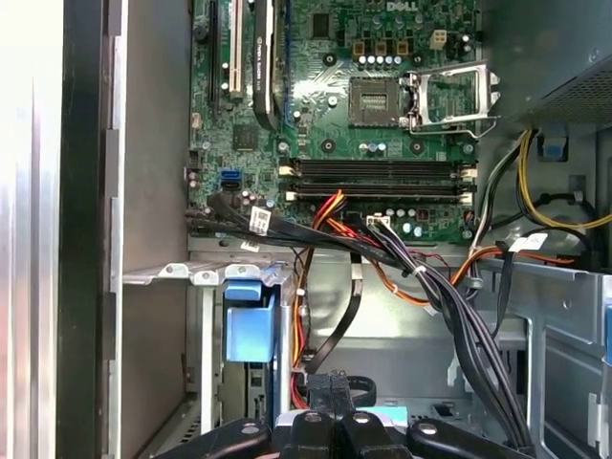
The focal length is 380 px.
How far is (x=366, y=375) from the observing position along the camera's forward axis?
0.34 m

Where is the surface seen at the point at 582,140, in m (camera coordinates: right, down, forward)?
(0.241, -0.081, 0.325)

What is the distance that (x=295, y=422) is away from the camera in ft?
0.36

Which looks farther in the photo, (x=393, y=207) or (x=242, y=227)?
(x=393, y=207)

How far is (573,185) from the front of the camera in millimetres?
326

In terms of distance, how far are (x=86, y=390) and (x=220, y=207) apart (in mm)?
140

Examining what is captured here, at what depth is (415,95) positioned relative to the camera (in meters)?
0.31

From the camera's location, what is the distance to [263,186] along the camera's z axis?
32.6cm

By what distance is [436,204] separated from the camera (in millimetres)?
321

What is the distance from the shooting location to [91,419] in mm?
170

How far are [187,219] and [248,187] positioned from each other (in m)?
0.06

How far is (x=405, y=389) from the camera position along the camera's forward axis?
0.34 metres

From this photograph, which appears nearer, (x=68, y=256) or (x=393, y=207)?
(x=68, y=256)

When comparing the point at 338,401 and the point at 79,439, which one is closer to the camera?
the point at 338,401

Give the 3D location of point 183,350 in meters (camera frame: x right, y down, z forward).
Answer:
(-0.105, 0.101, 0.328)

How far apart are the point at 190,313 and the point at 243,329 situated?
0.567 ft

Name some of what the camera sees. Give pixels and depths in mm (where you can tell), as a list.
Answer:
- motherboard [382, 124]: 319 mm
- black flat wire [335, 334]

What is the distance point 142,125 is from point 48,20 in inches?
8.38
